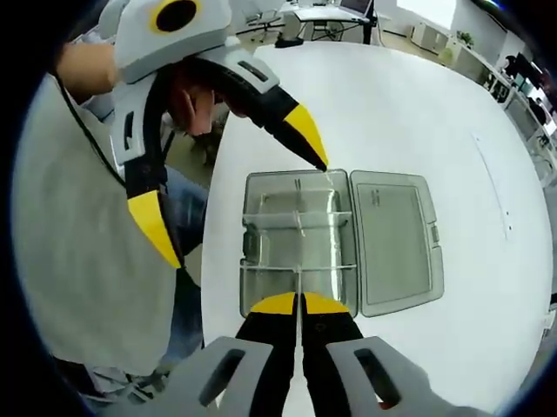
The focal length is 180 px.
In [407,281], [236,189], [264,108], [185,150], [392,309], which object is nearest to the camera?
[264,108]

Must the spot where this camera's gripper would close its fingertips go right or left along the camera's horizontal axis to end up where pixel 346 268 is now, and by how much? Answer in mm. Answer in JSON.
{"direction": "right", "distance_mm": 50}

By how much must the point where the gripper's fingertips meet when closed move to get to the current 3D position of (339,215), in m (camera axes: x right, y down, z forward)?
(0.037, -0.052, 0.056)

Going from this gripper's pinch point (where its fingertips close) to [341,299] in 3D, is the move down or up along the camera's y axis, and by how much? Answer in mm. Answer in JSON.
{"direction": "down", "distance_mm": 49}

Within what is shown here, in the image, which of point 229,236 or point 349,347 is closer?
point 349,347

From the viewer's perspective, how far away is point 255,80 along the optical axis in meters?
0.098

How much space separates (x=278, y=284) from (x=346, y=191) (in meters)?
0.137

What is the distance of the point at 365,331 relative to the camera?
176mm

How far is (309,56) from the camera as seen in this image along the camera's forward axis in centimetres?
39.8

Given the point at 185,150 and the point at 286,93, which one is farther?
the point at 185,150

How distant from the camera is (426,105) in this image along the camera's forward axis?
0.295 metres

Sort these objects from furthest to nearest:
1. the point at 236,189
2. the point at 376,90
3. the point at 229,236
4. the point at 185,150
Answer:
the point at 185,150, the point at 376,90, the point at 236,189, the point at 229,236

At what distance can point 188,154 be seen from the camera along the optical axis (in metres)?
1.274

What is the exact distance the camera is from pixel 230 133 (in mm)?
302

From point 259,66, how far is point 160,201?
112 mm

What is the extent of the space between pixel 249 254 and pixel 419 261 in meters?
0.206

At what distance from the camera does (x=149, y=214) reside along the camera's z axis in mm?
77

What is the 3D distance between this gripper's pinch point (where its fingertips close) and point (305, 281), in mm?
84

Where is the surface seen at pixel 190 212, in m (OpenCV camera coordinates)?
(-0.205, 0.002, 0.330)

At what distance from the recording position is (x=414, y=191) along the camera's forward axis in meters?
0.210

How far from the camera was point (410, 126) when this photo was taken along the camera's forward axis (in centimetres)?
27.3

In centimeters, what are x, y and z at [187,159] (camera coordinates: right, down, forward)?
(-83.5, -41.5, 125.6)

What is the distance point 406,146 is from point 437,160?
0.225 ft

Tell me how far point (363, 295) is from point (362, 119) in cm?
28.4

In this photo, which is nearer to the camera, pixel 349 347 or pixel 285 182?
pixel 349 347

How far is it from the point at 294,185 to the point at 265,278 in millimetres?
122

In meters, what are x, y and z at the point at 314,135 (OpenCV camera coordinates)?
(0.016, -0.053, 0.120)
